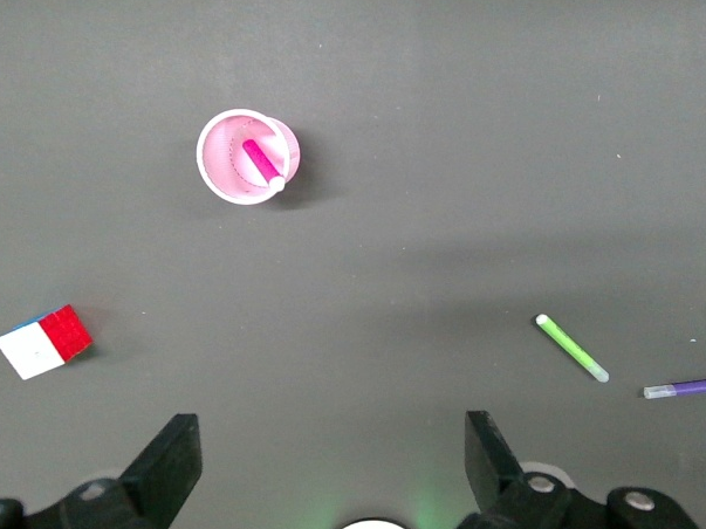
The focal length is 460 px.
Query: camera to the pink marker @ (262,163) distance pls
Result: 481 mm
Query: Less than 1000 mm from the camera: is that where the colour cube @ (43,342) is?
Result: yes
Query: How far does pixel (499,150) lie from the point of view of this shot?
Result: 525 mm
